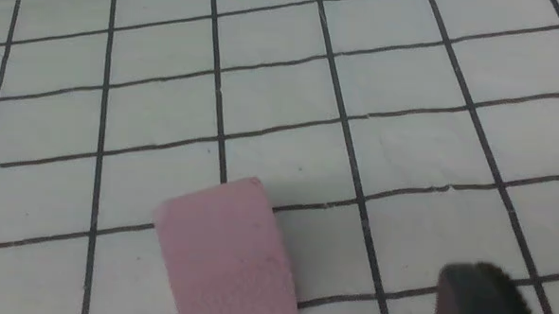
[request] in the picture how much farther away the surface at <66, 13> is than the surface at <472, 198>
Tell me briefly.
[reply] Around 108 mm, I think.
[request] in the picture how much farther away the surface at <249, 104> is than the surface at <408, 286>
Tell me briefly.
[reply] Around 69 mm, I think.
[request] in the picture how much farther away the surface at <453, 81> is than the surface at <228, 290>
Tell me briefly.
[reply] Around 90 mm, I think.
[request] Find the depth of the surface at <96, 283>. Tell me briefly.
[reply] Approximately 293 mm.
[request] what is distance between the surface at <408, 286> and the surface at <453, 81>
Tell me briefly.
[reply] About 99 mm.
[request] What's the distance between the surface at <228, 290> and the surface at <249, 104>? Tell me briefly.
[reply] approx 113 mm
